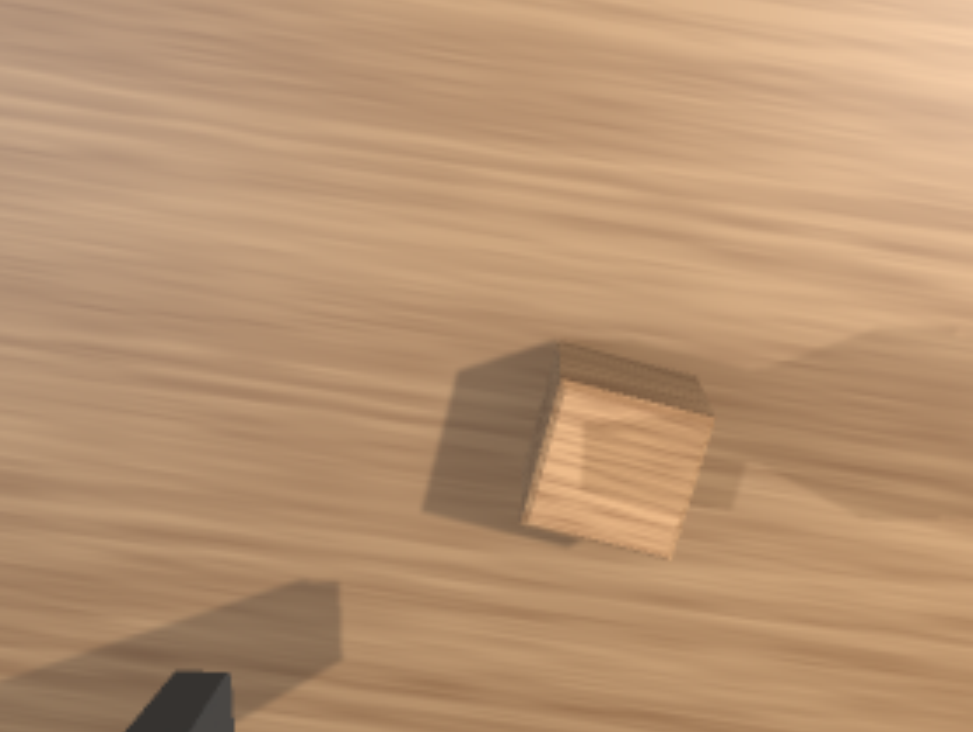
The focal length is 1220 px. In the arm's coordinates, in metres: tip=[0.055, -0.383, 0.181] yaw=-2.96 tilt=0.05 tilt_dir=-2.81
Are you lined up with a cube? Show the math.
Cube: at (614, 450)
Going straight down, the gripper lands at: (583, 446)
Gap right in the image ≈ 0.006 m
Gap up in the image ≈ -0.001 m
Image right, in the arm's axes = (cos(yaw), sin(yaw)) = (cos(-2.96), sin(-2.96)) = (-0.984, -0.181)
Image up, in the arm's axes = (-sin(yaw), cos(yaw)) = (0.181, -0.984)
Move = gap right · image right + gap up · image up = 0.006 · (-0.984, -0.181) + (-0.001) · (0.181, -0.984) = (-0.006, 0.000) m
Goal = tip + move = (0.055, -0.383) + (-0.006, 0.000) = (0.049, -0.383) m
Distance to move = √((-0.006)² + 0.000²) = 0.006 m
Lined up (within 0.02 m)? 0.006 < 0.02, so yes
